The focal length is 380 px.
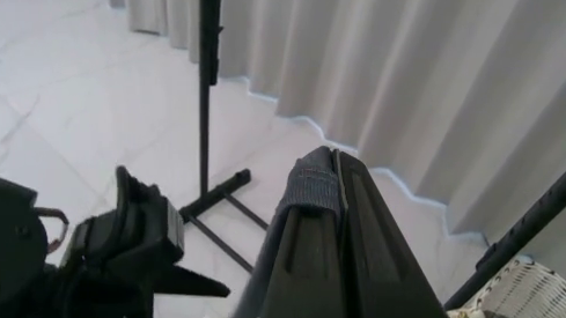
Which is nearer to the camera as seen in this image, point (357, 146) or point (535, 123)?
point (535, 123)

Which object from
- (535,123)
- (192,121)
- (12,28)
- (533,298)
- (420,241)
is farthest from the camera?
(12,28)

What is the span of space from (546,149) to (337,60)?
731 millimetres

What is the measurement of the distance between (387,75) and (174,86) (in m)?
0.91

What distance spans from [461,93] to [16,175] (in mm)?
1376

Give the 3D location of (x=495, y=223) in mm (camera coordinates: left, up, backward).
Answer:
(-712, -216, -1194)

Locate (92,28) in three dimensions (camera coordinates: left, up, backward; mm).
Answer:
(929, 637, -1870)

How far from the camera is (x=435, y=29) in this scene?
1.07 m

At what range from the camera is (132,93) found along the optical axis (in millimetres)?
1556

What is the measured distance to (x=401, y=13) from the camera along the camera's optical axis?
1.13 metres

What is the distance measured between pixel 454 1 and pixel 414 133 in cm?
43.9

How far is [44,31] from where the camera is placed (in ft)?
5.86

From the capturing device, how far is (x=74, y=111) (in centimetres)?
142.5

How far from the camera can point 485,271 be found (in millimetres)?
610

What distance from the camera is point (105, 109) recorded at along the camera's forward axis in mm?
1459

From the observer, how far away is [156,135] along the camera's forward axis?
4.588 feet

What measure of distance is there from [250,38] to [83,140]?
2.506 ft

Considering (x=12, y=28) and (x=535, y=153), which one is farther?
(x=12, y=28)

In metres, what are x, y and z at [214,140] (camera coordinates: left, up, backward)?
(0.258, 0.069, -1.441)

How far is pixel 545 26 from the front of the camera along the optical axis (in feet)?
2.93

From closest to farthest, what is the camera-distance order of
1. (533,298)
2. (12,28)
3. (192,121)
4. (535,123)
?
(533,298)
(535,123)
(192,121)
(12,28)

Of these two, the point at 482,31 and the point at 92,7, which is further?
the point at 92,7

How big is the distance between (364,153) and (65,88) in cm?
119.9
